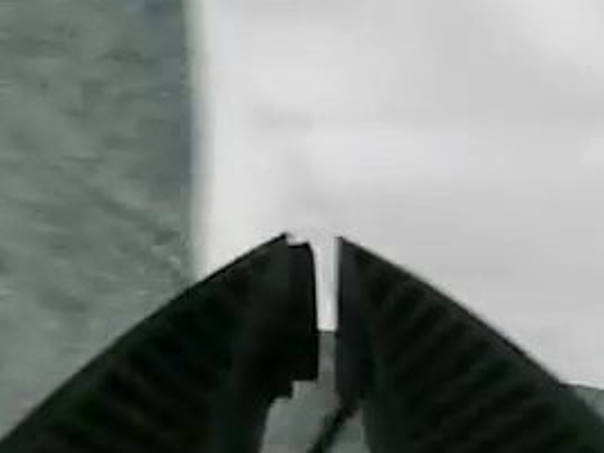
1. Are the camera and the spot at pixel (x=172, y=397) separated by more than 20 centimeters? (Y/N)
N
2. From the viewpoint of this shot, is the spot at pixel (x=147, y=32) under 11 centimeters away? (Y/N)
N
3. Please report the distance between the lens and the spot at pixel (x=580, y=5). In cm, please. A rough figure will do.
I'd estimate 23 centimeters.
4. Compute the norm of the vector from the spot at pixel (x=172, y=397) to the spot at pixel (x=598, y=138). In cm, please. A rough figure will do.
Looks like 16 centimeters.
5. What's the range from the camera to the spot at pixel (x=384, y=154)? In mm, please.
It's 248 millimeters away.
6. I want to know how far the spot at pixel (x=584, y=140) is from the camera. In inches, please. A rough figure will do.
I'd say 9 inches.
